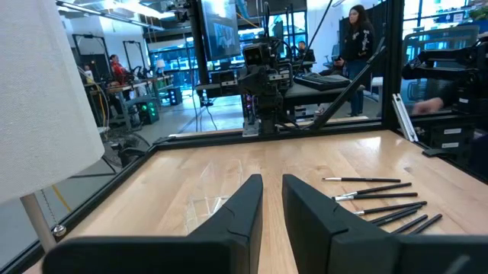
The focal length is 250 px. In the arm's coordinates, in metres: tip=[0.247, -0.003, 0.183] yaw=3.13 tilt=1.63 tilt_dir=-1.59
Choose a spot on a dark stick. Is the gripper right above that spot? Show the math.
Dark stick: at (422, 217)
Where the gripper would land: below the image
Error right in the image ~ 0.227 m
Error up in the image ~ 0.212 m
Image right, in the arm's axes = (cos(yaw), sin(yaw)) = (cos(3.13), sin(3.13)) = (-1.000, 0.012)
Image up, in the arm's axes = (-sin(yaw), cos(yaw)) = (-0.012, -1.000)
Move = error right * image right + error up * image up = 0.227 * (-1.000, 0.012) + 0.212 * (-0.012, -1.000) = (-0.230, -0.209) m
Target = tip + move = (0.247, -0.003) + (-0.230, -0.209) = (0.017, -0.212) m
Length of the move = sqrt((-0.230)**2 + (-0.209)**2) = 0.311 m
Lined up (within 0.02 m)? 0.311 >= 0.02, so no
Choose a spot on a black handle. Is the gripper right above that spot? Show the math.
Black handle: at (399, 186)
Where the gripper would land: below the image
Error right in the image ~ 0.245 m
Error up in the image ~ 0.302 m
Image right, in the arm's axes = (cos(yaw), sin(yaw)) = (cos(3.13), sin(3.13)) = (-1.000, 0.012)
Image up, in the arm's axes = (-sin(yaw), cos(yaw)) = (-0.012, -1.000)
Move = error right * image right + error up * image up = 0.245 * (-1.000, 0.012) + 0.302 * (-0.012, -1.000) = (-0.249, -0.299) m
Target = tip + move = (0.247, -0.003) + (-0.249, -0.299) = (-0.002, -0.302) m
Length of the move = sqrt((-0.249)**2 + (-0.299)**2) = 0.389 m
Lined up (within 0.02 m)? 0.389 >= 0.02, so no
